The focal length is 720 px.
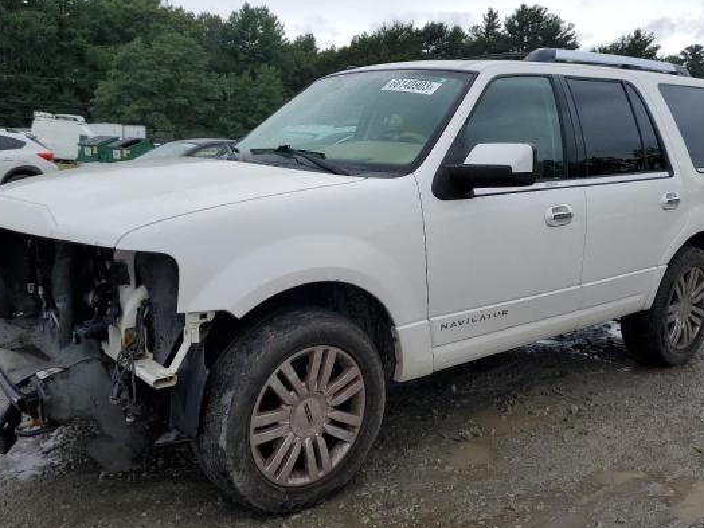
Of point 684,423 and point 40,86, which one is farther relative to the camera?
point 40,86

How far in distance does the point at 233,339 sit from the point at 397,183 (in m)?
1.00

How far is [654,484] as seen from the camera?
3.41 m

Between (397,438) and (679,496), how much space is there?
1383 mm

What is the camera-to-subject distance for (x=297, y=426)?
3.01 meters

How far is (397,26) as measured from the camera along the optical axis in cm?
7861

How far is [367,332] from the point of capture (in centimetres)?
341

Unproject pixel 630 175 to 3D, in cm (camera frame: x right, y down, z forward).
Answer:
(168, -53, 435)

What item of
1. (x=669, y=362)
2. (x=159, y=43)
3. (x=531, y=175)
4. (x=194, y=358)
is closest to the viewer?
(x=194, y=358)

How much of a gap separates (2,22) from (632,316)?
63.2 metres

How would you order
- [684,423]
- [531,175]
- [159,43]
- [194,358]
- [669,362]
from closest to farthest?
[194,358] → [531,175] → [684,423] → [669,362] → [159,43]

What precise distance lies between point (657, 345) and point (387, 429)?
2085 mm

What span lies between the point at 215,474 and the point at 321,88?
2511 mm

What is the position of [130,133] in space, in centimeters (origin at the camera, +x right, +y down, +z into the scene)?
(-1220, -719, 3962)

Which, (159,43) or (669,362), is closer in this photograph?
(669,362)

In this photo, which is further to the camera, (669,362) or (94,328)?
(669,362)

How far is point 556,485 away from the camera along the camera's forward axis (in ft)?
11.1

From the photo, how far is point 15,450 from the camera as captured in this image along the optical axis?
12.3ft

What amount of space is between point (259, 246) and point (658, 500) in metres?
2.13

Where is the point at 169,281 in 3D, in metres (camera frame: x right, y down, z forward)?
(-0.70, 0.07, 2.76)

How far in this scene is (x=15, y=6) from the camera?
60.1 metres

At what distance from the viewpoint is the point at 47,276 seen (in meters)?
3.44

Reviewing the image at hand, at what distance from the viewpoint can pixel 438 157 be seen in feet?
11.0
